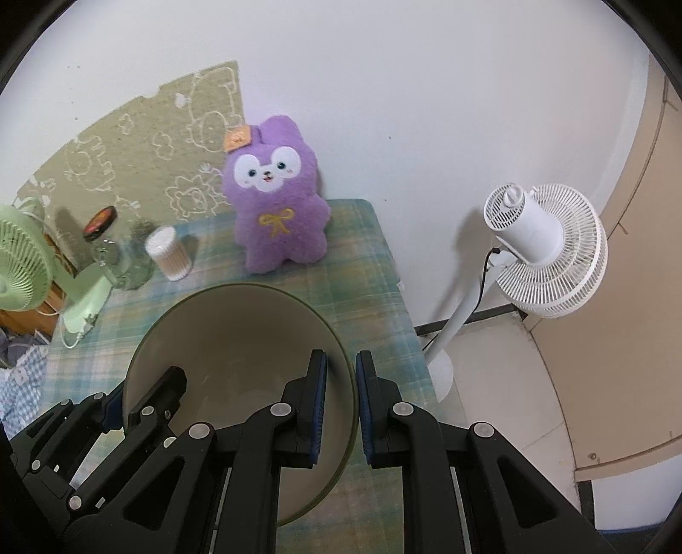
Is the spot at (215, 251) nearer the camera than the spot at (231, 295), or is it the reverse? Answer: the spot at (231, 295)
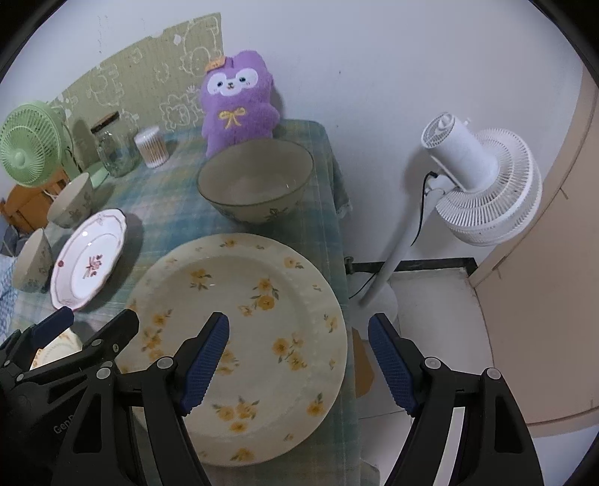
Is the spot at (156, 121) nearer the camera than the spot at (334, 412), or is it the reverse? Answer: the spot at (334, 412)
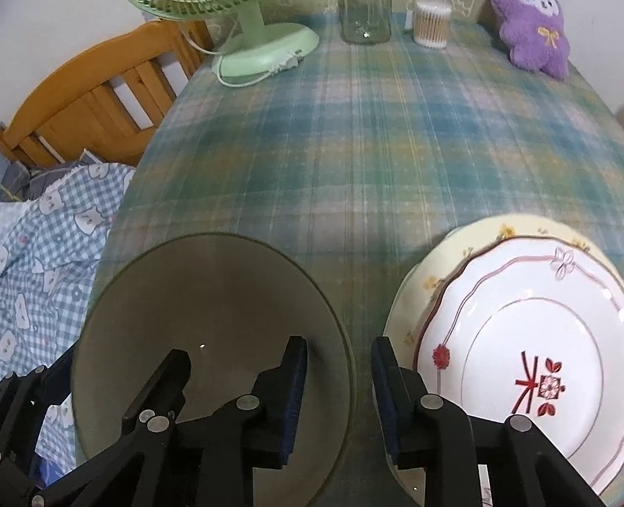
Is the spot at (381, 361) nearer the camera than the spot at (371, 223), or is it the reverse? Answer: the spot at (381, 361)
